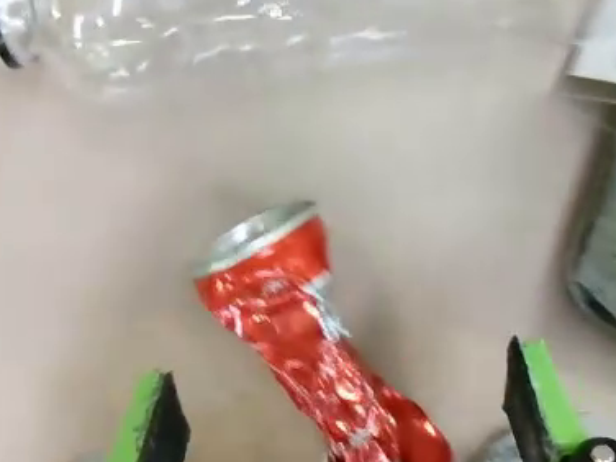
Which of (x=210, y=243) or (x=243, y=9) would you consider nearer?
(x=243, y=9)

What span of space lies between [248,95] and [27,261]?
0.371ft

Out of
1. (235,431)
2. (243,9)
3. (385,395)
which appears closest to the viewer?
(243,9)

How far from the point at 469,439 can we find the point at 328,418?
0.302ft

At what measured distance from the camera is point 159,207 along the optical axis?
22.9cm

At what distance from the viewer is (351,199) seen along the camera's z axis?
0.235m

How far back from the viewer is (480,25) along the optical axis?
0.231 m

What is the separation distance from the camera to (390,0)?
0.226 meters

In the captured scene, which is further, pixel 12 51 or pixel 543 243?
pixel 543 243

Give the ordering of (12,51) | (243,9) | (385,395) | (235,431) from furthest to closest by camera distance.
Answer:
(235,431) > (385,395) > (243,9) > (12,51)

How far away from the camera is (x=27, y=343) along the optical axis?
0.230 metres

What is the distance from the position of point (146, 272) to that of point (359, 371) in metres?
0.093

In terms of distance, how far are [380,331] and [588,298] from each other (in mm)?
95

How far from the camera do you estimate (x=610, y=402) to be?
0.851 feet

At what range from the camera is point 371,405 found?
200 mm

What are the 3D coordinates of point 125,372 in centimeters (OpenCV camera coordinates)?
(-7.6, 5.9, 23.6)

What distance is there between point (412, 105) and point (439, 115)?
12 millimetres

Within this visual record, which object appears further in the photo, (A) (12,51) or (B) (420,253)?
(B) (420,253)

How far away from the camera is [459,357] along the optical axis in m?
0.248

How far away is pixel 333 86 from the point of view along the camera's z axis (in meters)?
0.229

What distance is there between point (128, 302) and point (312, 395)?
0.282 feet

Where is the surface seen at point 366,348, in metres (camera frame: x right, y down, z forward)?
(0.024, 0.049, 0.244)

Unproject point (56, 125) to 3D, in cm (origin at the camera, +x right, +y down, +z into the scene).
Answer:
(-10.1, -4.2, 22.1)
